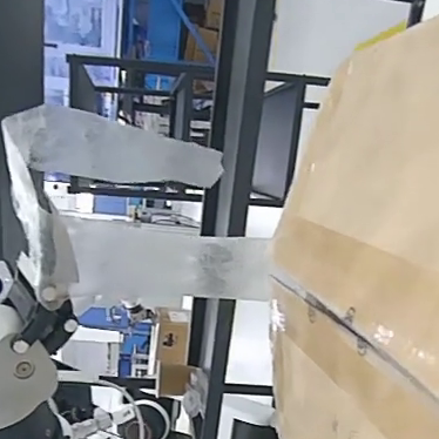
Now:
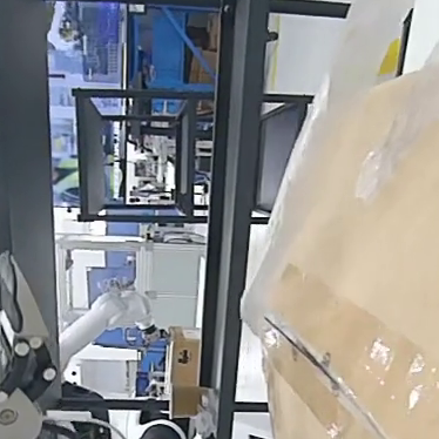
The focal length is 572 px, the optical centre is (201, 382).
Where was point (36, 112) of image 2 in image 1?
[30, 78]
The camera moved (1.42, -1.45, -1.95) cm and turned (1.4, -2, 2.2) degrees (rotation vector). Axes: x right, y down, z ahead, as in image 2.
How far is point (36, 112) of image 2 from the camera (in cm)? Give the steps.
Match in image 1: (30, 78)
Lens distortion: too large to triangulate
Estimated depth ≈ 92.7 cm
